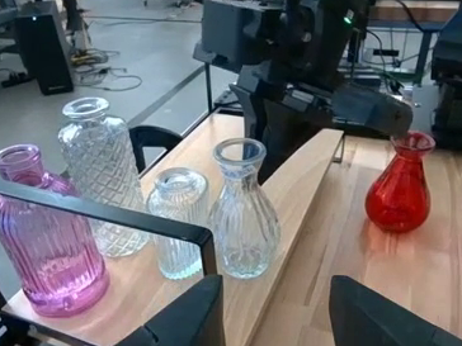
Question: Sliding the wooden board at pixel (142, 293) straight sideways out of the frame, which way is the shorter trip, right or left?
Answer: left

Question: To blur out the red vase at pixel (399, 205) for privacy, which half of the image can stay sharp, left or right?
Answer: left

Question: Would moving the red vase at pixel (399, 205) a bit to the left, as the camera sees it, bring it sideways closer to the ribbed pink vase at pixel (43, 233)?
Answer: yes

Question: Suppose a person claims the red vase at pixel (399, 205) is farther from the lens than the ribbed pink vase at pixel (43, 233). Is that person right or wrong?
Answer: right

